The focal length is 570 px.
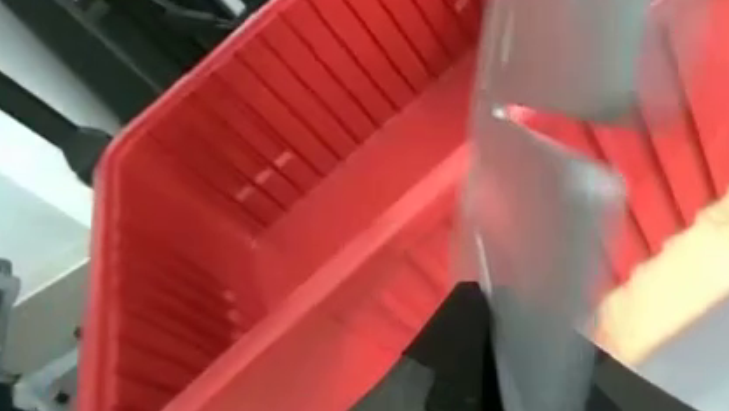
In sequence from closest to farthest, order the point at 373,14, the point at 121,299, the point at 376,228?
1. the point at 376,228
2. the point at 121,299
3. the point at 373,14

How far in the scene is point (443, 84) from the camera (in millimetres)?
663

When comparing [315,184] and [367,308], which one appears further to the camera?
[315,184]

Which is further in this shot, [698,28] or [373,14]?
[373,14]

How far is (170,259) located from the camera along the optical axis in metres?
0.542

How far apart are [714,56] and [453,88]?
0.357 m

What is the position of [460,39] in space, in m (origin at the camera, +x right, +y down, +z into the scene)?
(0.115, -0.196, 0.659)

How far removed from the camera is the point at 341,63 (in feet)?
2.061

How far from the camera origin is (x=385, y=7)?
613 millimetres

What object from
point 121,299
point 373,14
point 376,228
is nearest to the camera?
point 376,228

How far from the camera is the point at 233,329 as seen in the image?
1.763 feet

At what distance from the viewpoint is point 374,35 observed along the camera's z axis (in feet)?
2.049

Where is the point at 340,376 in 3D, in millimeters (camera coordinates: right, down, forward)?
(-13, 100, 332)

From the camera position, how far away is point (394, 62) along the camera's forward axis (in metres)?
0.645

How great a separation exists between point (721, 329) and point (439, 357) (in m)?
0.348

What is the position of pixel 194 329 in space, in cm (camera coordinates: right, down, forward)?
(-13.9, 10.3, 48.8)

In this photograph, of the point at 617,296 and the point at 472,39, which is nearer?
the point at 617,296

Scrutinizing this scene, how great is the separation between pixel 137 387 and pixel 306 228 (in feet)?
1.001

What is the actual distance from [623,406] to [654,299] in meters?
0.366

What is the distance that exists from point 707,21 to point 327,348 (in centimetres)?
28.0

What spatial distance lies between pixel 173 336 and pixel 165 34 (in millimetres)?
434

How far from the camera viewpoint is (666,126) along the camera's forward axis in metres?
0.332

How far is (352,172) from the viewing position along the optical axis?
672mm
